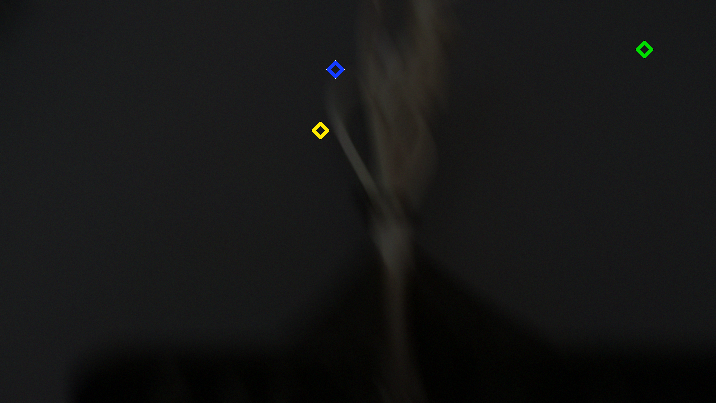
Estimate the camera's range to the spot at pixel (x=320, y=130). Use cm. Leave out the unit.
13.4
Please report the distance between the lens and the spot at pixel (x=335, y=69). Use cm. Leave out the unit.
14.1
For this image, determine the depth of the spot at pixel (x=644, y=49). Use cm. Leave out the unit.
15.3
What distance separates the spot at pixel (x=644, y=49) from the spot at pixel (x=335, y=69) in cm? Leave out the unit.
13.3
